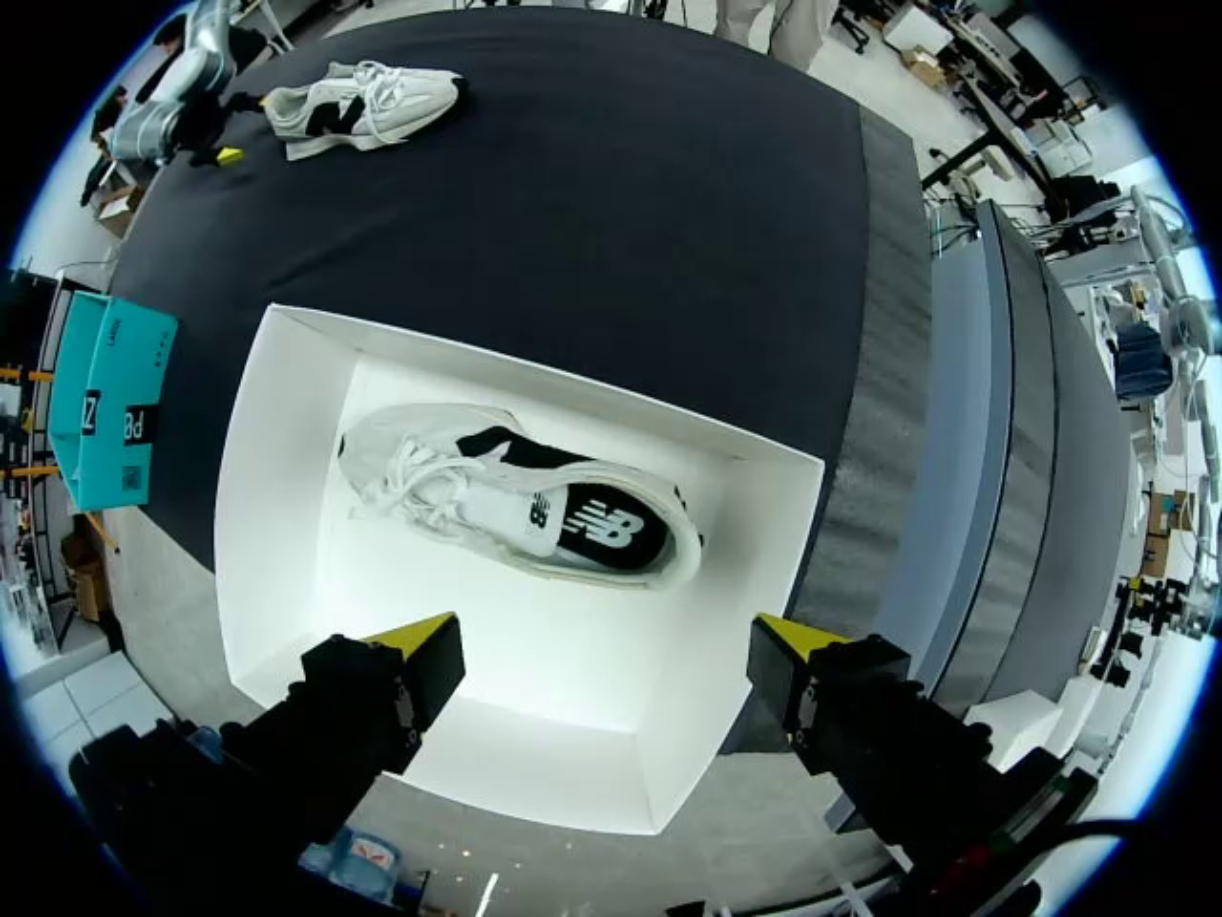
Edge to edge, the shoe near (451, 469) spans 8 centimetres.
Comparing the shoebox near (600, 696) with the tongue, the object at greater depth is the shoebox.
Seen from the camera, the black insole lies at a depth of 30 centimetres.
